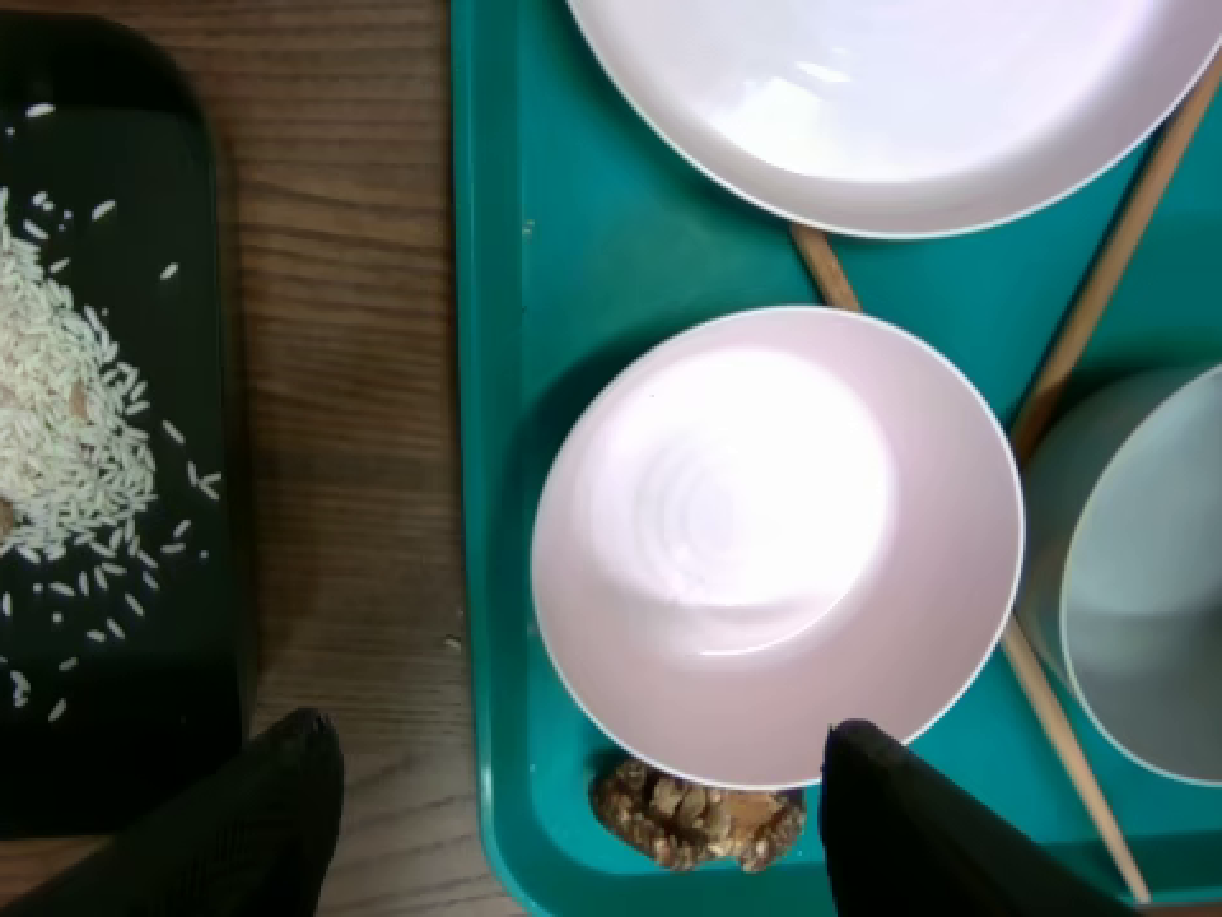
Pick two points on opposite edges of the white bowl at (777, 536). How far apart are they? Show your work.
Real span ≈ 12.7 cm
Opposite edges: (546, 645), (1005, 445)
Apparent span = √((1005 - 546)² + (645 - 445)²) = 501 px
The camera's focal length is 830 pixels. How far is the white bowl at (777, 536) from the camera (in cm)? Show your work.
Distance from the camera = focal length × real span / apparent span = 830 × 12.7 / 501 = 21.0 cm
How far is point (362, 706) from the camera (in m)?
0.244
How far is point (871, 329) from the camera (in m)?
0.196
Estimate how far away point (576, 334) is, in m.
0.227
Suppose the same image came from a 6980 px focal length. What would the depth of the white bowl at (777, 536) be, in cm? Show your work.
Distance from the camera = focal length × real span / apparent span = 6980 × 12.7 / 501 = 176.9 cm
